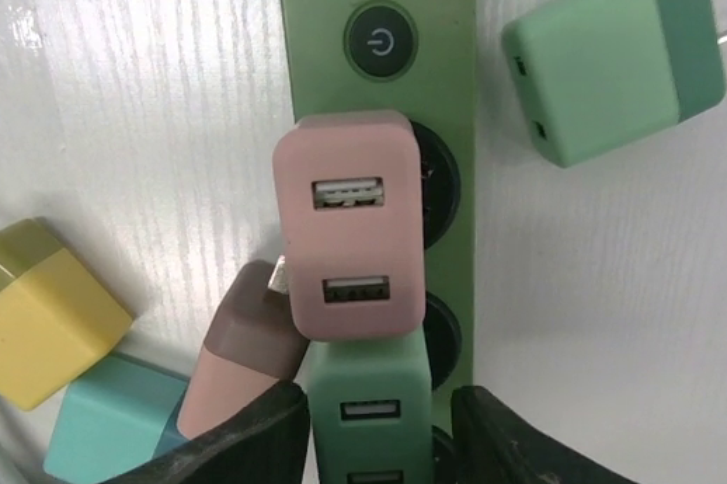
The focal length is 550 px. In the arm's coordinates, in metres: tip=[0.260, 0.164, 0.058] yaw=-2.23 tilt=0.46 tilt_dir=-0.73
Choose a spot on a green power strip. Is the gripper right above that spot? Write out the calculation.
Green power strip: at (396, 51)
Going straight down, the gripper lands at: (378, 393)
Offset right in the picture ≈ 0.005 m
Offset up in the picture ≈ 0.083 m
Picture right, in the arm's axes = (cos(yaw), sin(yaw)) = (cos(-2.23), sin(-2.23)) = (-0.612, -0.790)
Picture up, in the arm's axes = (-sin(yaw), cos(yaw)) = (0.790, -0.612)
Move = offset right × picture right + offset up × picture up = 0.005 × (-0.612, -0.790) + 0.083 × (0.790, -0.612) = (0.063, -0.055) m
New position = tip + move = (0.260, 0.164) + (0.063, -0.055) = (0.323, 0.109) m
Distance to move = √(0.063² + (-0.055)²) = 0.084 m
Lined up (within 0.02 m)? 0.084 ≥ 0.02, so no
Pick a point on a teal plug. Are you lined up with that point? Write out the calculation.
Teal plug: at (368, 385)
Going straight down, the gripper lands at: (378, 393)
Offset right in the picture ≈ -0.002 m
Offset up in the picture ≈ 0.021 m
Picture right, in the arm's axes = (cos(yaw), sin(yaw)) = (cos(-2.23), sin(-2.23)) = (-0.612, -0.790)
Picture up, in the arm's axes = (-sin(yaw), cos(yaw)) = (0.790, -0.612)
Move = offset right × picture right + offset up × picture up = -0.002 × (-0.612, -0.790) + 0.021 × (0.790, -0.612) = (0.018, -0.011) m
New position = tip + move = (0.260, 0.164) + (0.018, -0.011) = (0.278, 0.153) m
Distance to move = √(0.018² + (-0.011)²) = 0.021 m
Lined up (within 0.02 m)? 0.021 ≥ 0.02, so no
